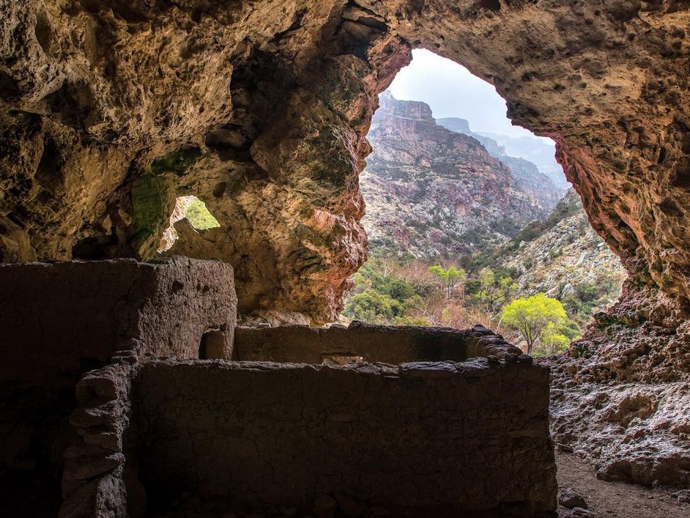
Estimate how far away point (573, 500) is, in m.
4.328
